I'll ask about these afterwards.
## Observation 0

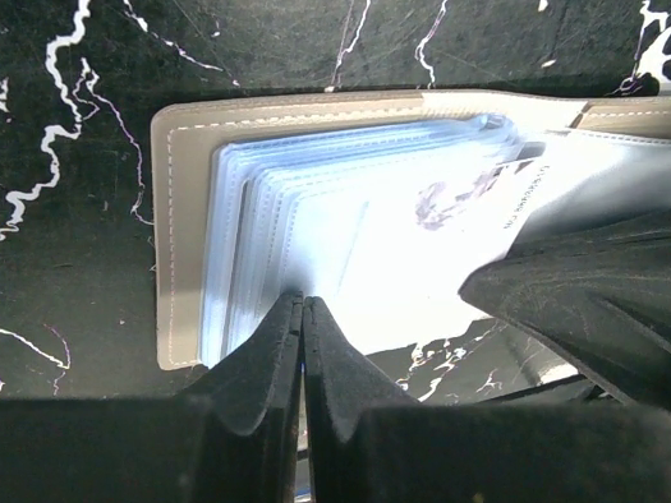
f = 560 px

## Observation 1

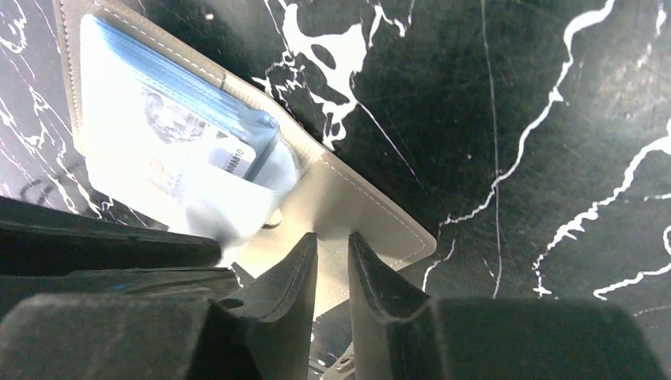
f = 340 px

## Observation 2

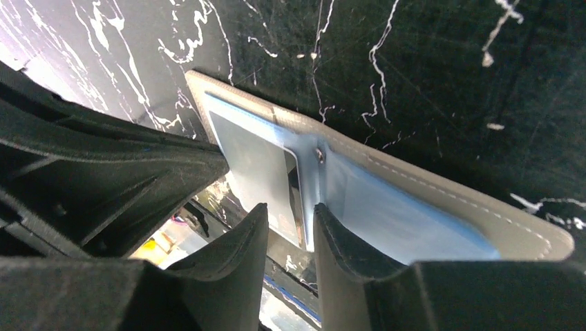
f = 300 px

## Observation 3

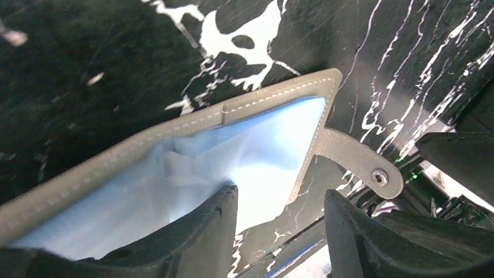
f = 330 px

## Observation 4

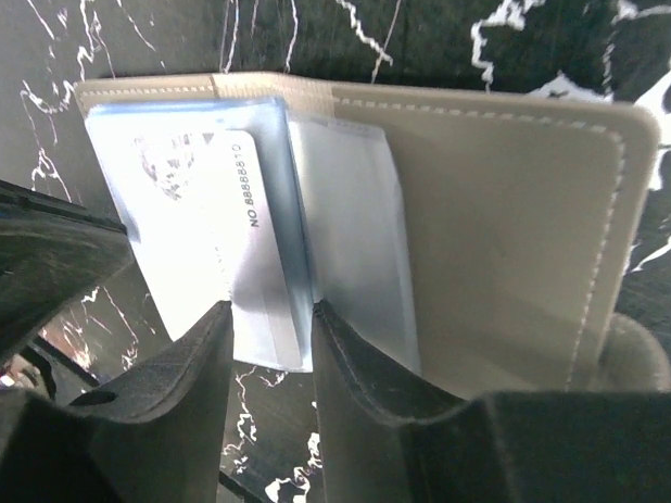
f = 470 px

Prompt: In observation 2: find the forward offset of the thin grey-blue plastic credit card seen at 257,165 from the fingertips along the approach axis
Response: 1.0 inches more.

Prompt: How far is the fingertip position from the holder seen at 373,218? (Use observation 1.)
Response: Approximately 0.8 inches.

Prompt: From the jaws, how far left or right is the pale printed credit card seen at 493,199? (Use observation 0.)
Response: Close to 2.0 inches right.

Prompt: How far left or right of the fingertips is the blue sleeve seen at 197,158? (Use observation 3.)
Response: 1.1 inches left to line up with the blue sleeve seen at 197,158.

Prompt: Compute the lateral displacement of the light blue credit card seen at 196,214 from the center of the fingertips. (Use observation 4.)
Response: 0.9 inches left, more or less.

